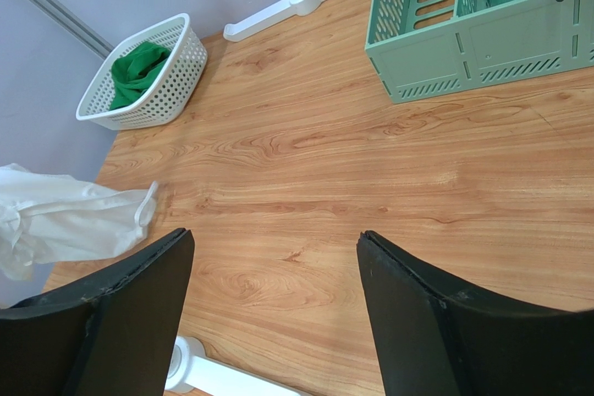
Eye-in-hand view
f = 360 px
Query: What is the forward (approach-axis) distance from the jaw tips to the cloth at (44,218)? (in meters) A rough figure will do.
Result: The cloth at (44,218): 0.20 m.
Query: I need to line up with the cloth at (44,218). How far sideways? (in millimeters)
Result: My estimate is 308 mm left.
